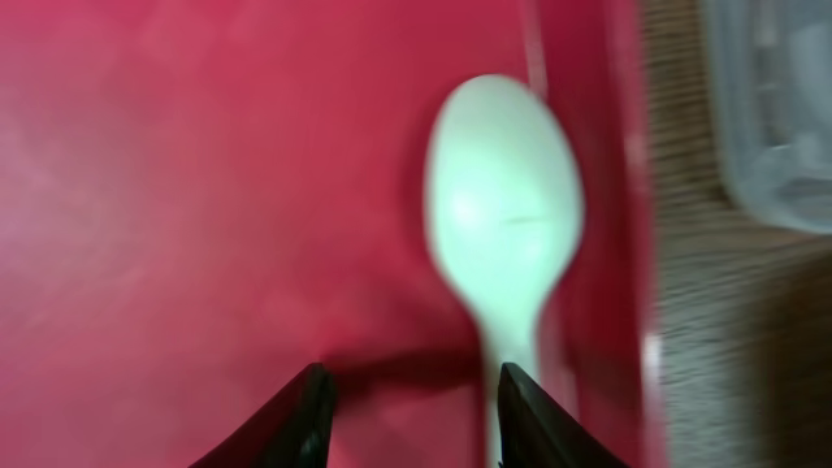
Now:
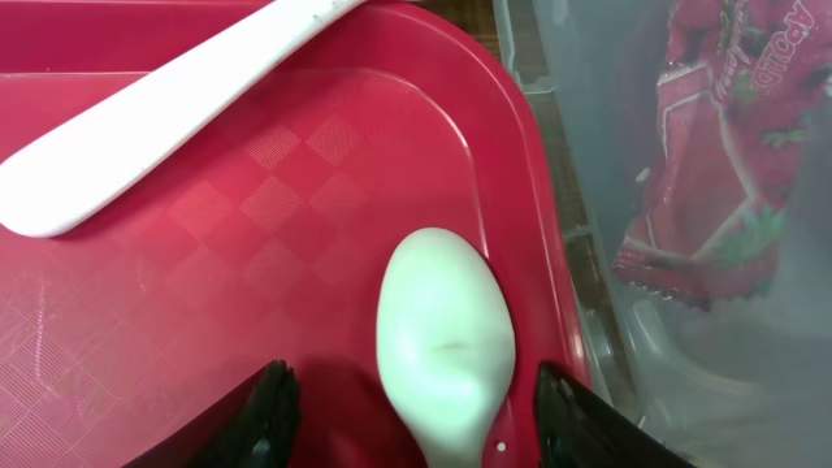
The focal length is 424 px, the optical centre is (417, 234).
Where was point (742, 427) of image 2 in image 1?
out of view
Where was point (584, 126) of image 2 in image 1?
out of view
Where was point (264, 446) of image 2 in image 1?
on the gripper
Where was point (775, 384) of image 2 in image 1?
out of view
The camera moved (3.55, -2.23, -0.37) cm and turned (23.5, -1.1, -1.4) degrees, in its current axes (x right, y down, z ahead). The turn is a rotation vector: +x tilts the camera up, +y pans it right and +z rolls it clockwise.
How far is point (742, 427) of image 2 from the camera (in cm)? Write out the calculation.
In image 1: out of view, so can't triangulate
Estimated depth ~ 11.3 cm
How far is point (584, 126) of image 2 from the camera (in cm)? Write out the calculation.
In image 1: out of view, so can't triangulate
Estimated depth ~ 13.0 cm
